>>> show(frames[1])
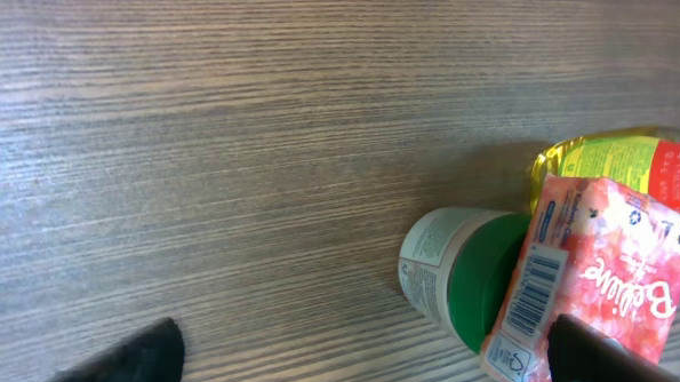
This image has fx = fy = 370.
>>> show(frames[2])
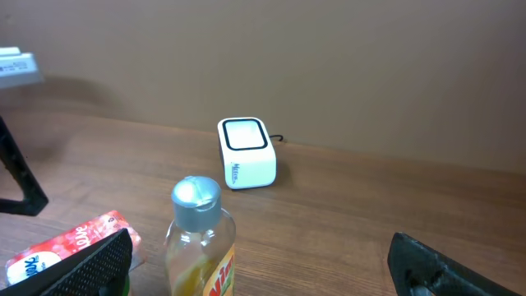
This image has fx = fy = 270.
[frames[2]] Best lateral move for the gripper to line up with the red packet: left.
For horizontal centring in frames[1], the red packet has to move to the left.
